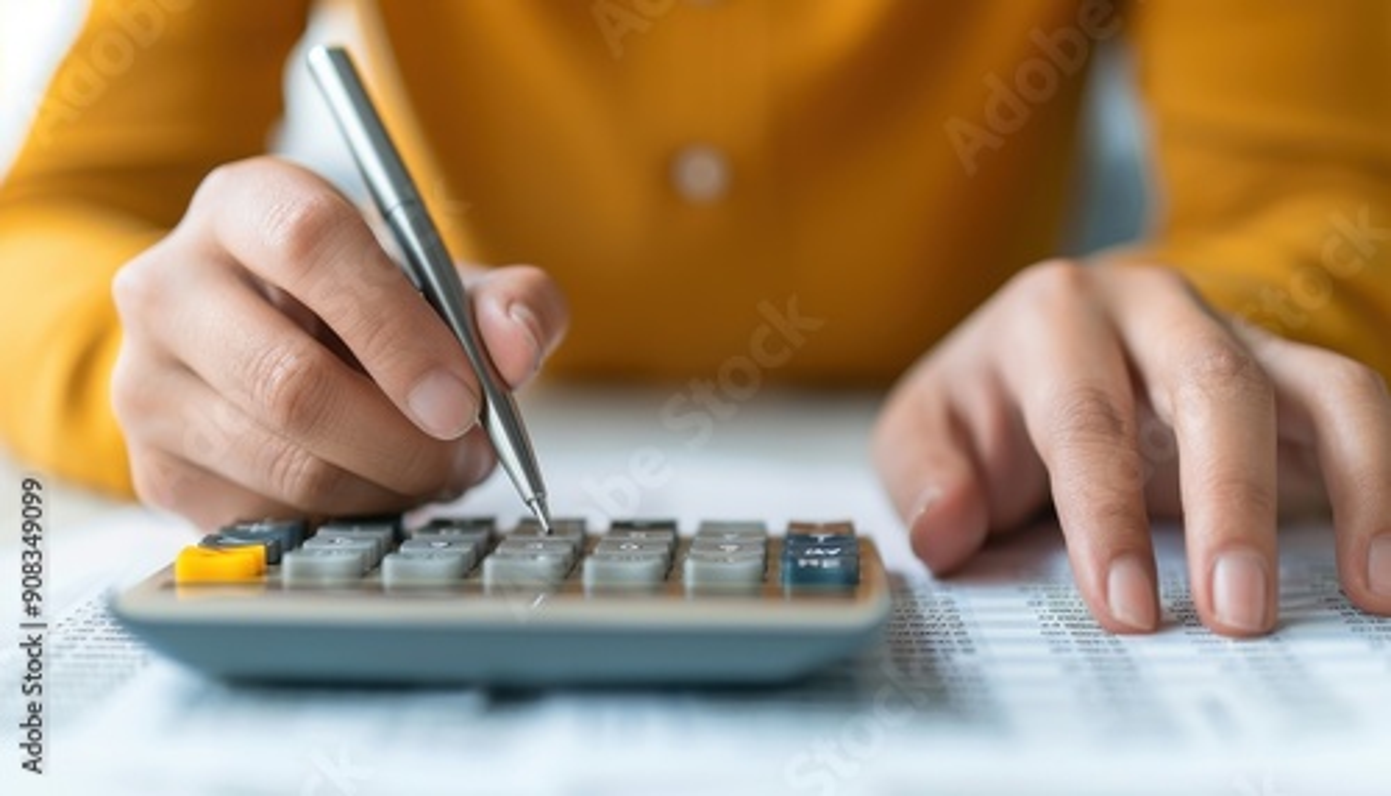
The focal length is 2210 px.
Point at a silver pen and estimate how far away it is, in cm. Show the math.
Position in the image: (427, 260)
Endpoints: (321, 48), (549, 527)
Size in pixels = √((549 − 321)² + (527 − 48)²) = 530 px
Physical size ≈ 12.3 cm
Distance from the camera = focal length × physical size ÷ size in pixels = 2210 × 12.3 ÷ 530 = 51.3 cm
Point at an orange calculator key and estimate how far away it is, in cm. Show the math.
Position in the image: (218, 566)
Endpoints: (176, 569), (262, 563)
Size in pixels = √((262 − 176)² + (569 − 563)²) = 86 px
Physical size ≈ 1.7 cm
Distance from the camera = focal length × physical size ÷ size in pixels = 2210 × 1.7 ÷ 86 = 43.7 cm
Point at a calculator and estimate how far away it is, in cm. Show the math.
Position in the image: (513, 599)
Endpoints: (112, 605), (886, 599)
Size in pixels = √((886 − 112)² + (605 − 599)²) = 774 px
Physical size ≈ 14.5 cm
Distance from the camera = focal length × physical size ÷ size in pixels = 2210 × 14.5 ÷ 774 = 41.4 cm
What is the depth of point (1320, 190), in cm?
67.7
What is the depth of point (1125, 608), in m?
0.456
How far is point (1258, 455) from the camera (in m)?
0.480
